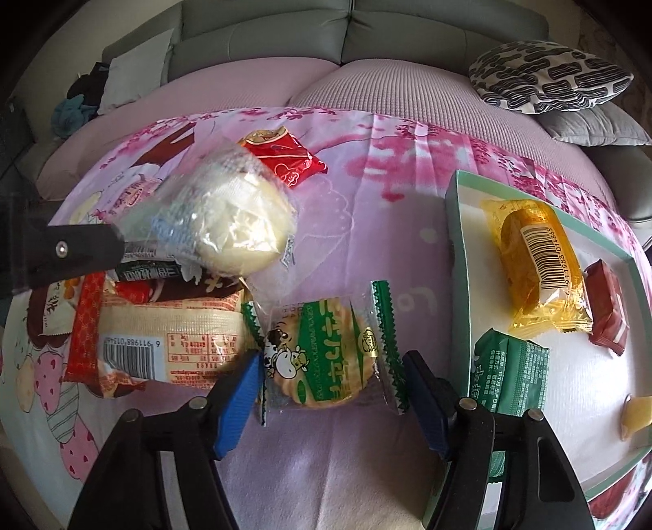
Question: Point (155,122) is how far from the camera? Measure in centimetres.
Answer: Roughly 30.1 centimetres.

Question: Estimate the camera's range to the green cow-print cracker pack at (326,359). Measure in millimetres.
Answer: It's 103 millimetres away.

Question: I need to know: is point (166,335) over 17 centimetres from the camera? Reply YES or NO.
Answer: NO

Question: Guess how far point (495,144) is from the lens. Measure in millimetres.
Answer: 266 millimetres.

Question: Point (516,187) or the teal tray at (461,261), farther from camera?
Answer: Point (516,187) is the farther one.

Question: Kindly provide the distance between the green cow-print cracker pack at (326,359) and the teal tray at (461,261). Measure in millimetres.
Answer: Around 89 millimetres.

